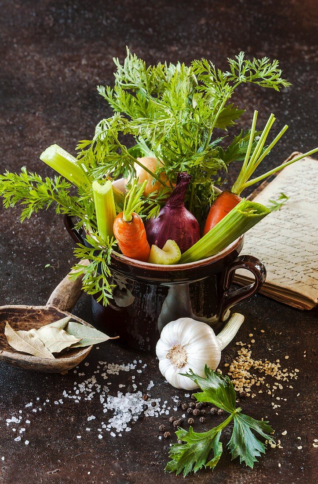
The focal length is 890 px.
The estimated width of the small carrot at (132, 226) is 28 mm.
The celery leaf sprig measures 87 mm across.
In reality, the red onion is 49 mm wide.
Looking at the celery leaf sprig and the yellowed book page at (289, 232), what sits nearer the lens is the celery leaf sprig.
